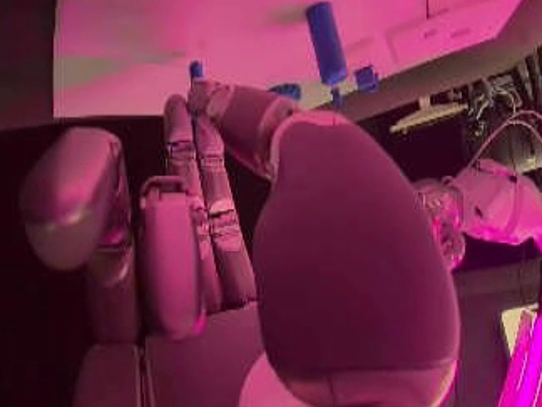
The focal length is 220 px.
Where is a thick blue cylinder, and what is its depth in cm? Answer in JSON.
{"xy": [332, 62], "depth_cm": 10.9}
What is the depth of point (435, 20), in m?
0.149
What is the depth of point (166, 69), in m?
0.152
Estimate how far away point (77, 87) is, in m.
0.123
